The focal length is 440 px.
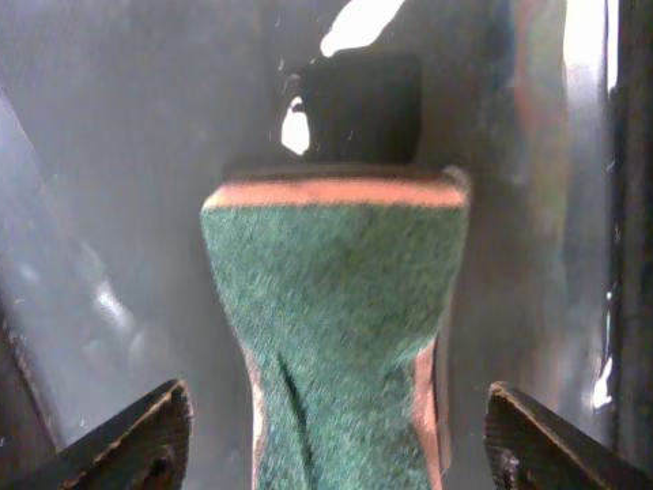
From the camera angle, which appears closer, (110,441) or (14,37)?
(110,441)

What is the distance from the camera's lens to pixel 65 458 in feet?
0.20

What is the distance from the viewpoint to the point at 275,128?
0.11 m

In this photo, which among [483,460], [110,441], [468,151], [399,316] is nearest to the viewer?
[110,441]

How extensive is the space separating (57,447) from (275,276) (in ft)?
0.36

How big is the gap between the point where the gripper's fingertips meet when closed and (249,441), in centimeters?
5.8

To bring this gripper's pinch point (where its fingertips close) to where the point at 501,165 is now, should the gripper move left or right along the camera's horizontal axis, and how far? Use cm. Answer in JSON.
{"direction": "right", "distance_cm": 4.2}

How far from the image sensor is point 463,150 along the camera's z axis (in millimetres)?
108

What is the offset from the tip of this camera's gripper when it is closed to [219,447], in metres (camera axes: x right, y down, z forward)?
(-0.035, 0.029, 0.044)

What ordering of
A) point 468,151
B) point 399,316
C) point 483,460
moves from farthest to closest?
point 483,460 > point 468,151 > point 399,316

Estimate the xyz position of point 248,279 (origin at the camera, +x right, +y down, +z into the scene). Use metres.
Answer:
(-0.016, 0.007, 0.089)

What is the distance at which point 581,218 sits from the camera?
111 millimetres

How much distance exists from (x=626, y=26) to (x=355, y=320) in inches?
3.44

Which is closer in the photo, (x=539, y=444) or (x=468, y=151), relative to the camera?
(x=539, y=444)

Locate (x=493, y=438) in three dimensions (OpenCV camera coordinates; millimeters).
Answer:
(35, 41, 91)

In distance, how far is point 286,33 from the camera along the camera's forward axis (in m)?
0.10

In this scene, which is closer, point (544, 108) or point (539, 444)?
point (539, 444)

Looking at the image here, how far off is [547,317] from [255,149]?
0.297 ft

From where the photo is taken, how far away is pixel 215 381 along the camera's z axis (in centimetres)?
13.2

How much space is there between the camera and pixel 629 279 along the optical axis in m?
0.11

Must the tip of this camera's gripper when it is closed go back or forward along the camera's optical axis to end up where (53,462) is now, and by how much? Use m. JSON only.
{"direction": "back", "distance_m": 0.034}

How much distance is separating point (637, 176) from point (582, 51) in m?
0.03

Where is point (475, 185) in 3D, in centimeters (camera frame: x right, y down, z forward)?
(3.8, -1.5, 11.1)

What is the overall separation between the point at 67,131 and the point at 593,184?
133mm

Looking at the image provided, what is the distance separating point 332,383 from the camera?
0.305ft

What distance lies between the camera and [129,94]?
0.356 ft
